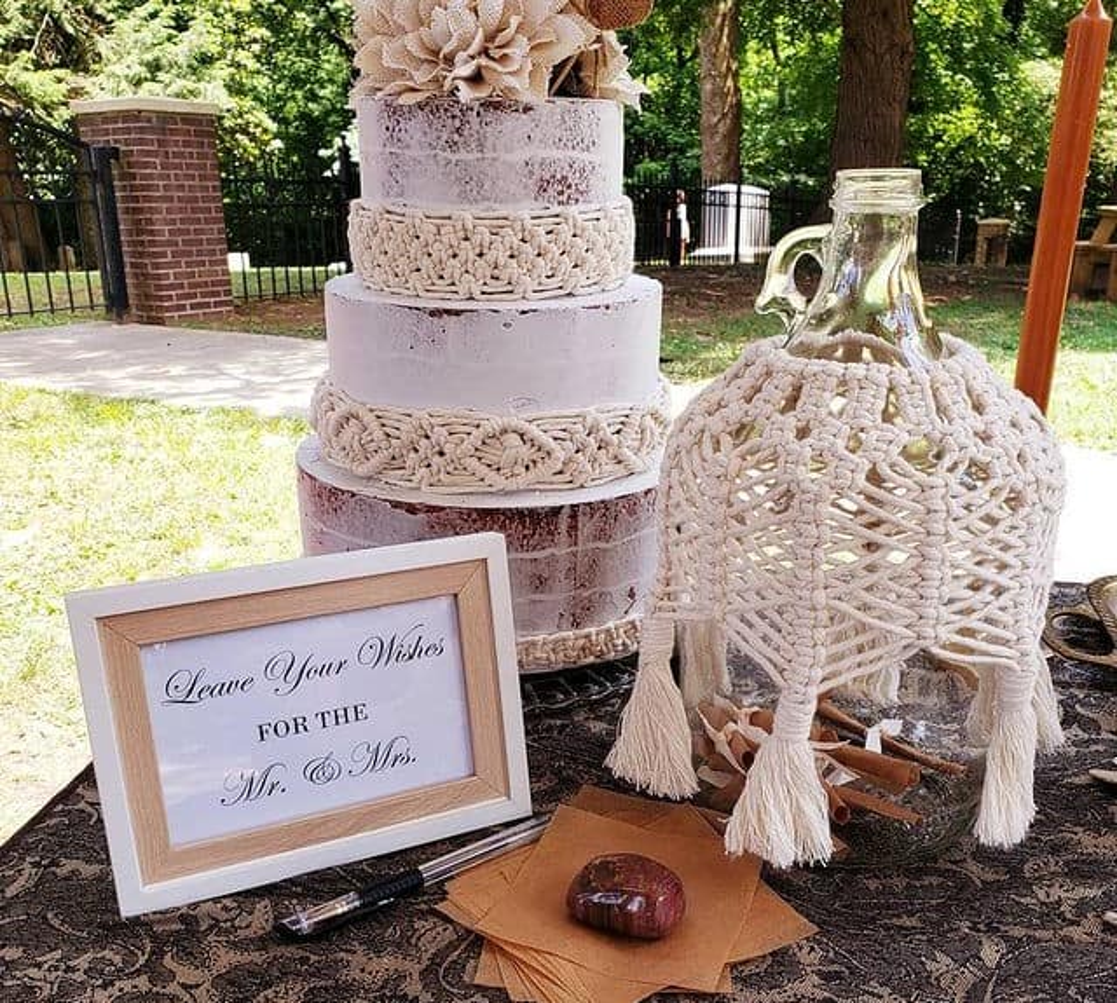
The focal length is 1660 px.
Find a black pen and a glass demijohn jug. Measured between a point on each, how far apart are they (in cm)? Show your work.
Black pen: at (407, 881), depth ~ 74.2 cm
Glass demijohn jug: at (857, 274), depth ~ 74.2 cm
Gap across the image ~ 33.8 cm
Depth gap = 74.2 - 74.2 = 0.0 cm
Total distance = sqrt(gap across the image**2 + depth gap**2) = sqrt(33.8**2 + 0.0**2) = 33.8 cm
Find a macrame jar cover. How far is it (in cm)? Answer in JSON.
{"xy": [850, 567], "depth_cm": 70.4}
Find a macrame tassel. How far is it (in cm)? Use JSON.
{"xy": [1009, 763], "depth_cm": 73.7}
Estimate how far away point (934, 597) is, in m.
0.701
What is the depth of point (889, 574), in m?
0.701
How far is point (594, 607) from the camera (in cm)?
94.7
